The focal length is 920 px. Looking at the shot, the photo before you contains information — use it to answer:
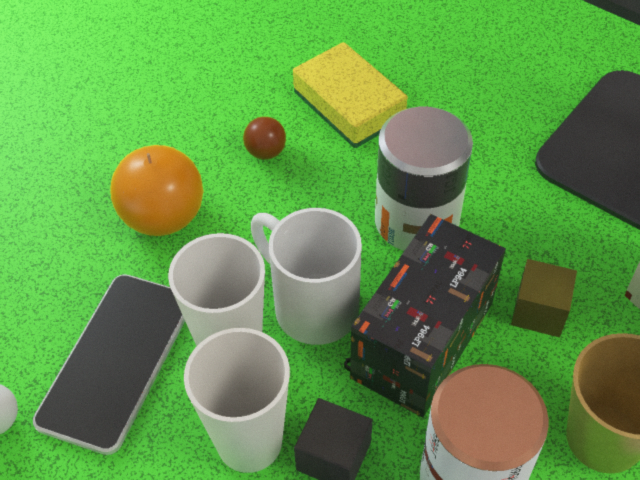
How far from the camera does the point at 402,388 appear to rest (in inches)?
26.79

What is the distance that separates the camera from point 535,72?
922 mm

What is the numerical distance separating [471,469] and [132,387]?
0.279 m

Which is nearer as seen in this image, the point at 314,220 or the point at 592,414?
the point at 592,414

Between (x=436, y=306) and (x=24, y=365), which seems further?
(x=24, y=365)

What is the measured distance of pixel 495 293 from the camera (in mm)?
764

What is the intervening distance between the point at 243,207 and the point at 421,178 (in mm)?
189

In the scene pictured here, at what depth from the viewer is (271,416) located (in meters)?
0.600

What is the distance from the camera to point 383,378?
0.686m

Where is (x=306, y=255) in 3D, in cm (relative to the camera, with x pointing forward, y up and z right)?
(75.1, -1.3, -1.1)

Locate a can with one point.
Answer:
(484,426)

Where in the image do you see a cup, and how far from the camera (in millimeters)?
(610, 401), 692 millimeters

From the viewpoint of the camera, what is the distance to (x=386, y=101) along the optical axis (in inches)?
33.71

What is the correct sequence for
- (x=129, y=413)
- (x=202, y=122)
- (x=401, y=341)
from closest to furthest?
(x=401, y=341)
(x=129, y=413)
(x=202, y=122)

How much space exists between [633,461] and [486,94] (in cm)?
40.0

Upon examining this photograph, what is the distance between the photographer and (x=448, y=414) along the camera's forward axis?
0.579 metres

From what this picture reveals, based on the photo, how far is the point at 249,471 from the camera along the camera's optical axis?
26.45 inches

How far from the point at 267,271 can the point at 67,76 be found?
322mm

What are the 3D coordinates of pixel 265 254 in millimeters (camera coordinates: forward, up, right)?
(757, -12, -45)
